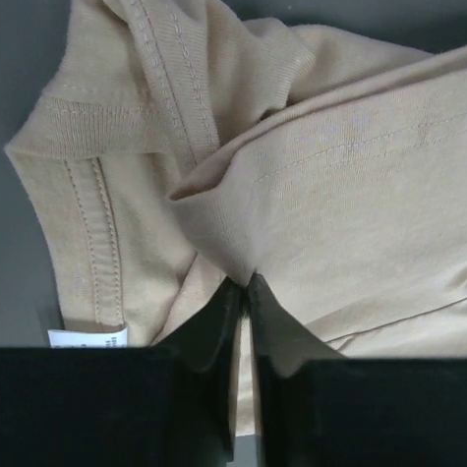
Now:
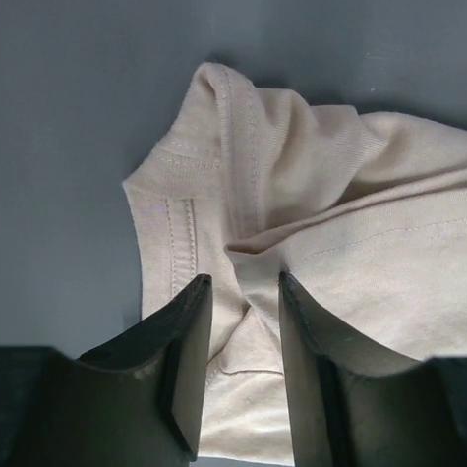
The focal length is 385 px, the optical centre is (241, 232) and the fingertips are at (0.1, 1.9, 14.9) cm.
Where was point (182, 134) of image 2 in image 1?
[74, 73]
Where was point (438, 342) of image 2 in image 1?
[383, 276]
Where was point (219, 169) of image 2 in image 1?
[130, 115]
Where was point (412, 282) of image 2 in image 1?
[357, 216]
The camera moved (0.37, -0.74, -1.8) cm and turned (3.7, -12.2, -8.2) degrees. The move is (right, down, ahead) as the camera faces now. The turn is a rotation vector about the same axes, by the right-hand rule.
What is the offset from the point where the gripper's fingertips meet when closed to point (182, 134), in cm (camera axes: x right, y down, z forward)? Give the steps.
Match in image 1: (74, 73)
Lens distortion: small
Corrected for the turn = (74, 73) rotated by (-3.7, 12.2, 8.2) degrees = (187, 95)
Shift in y = 95 − 134 = -39 px
Pixels from centre = 95 − 232 = -137 px
Depth = (focal length × move down − pixels from centre × move ahead) / shift = (385 × (-0.74) − (-137) × (-1.8)) / (-39) = (-284.9 − 246.6) / (-39) = -531.5 / (-39) = 13.6 cm
Right of the camera = (x − centre x) × depth / focal length = (182 − 241) × 13.6 / 385 = -2.1 cm
Down from the camera = (y − centre y) × depth / focal length = (134 − 232) × 13.6 / 385 = -3.5 cm
From the fingertips = (right, down, depth) − fingertips = (-2.1, -3.5, 13.6) − (0.1, 1.9, 14.9) = (-2.2, -5.4, -1.3) cm
Would the fingertips close on that exact spot? no
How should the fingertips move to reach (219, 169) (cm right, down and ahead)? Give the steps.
Match in image 1: (130, 115)
Lens distortion: small
Corrected for the turn = (130, 115) rotated by (-3.7, 12.2, 8.2) degrees = (231, 137)
Shift in y = 137 − 169 = -32 px
Pixels from centre = 137 − 232 = -95 px
Depth = (focal length × move down − pixels from centre × move ahead) / shift = (385 × (-0.74) − (-95) × (-1.8)) / (-32) = (-284.9 − 171) / (-32) = -455.9 / (-32) = 14.2 cm
Right of the camera = (x − centre x) × depth / focal length = (219 − 241) × 14.2 / 385 = -0.8 cm
Down from the camera = (y − centre y) × depth / focal length = (169 − 232) × 14.2 / 385 = -2.3 cm
From the fingertips = (right, down, depth) − fingertips = (-0.8, -2.3, 14.2) − (0.1, 1.9, 14.9) = (-0.9, -4.2, -0.7) cm
Would the fingertips close on that exact spot? no
